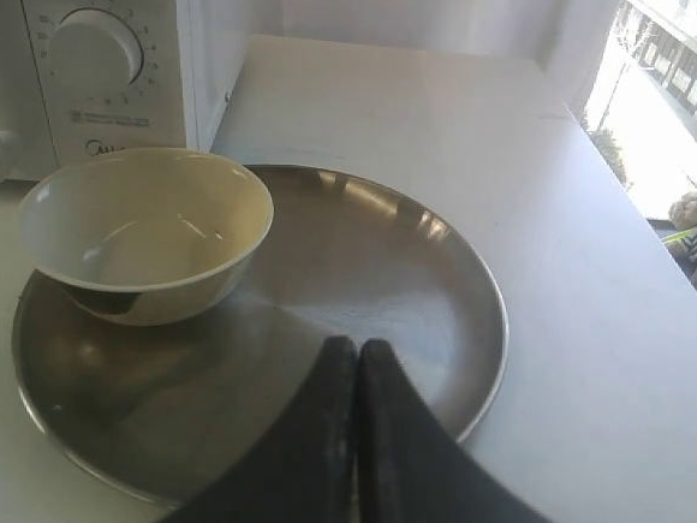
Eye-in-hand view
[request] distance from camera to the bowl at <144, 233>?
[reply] About 36.5 cm from the camera.
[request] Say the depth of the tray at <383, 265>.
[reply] It's about 37.5 cm away.
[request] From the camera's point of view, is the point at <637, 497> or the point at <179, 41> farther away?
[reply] The more distant is the point at <179, 41>.
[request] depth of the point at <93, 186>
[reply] 34.6 cm or so.
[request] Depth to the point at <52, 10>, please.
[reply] Maybe 31.0 cm.
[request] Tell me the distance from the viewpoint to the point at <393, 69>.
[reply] Estimated at 65.6 cm.
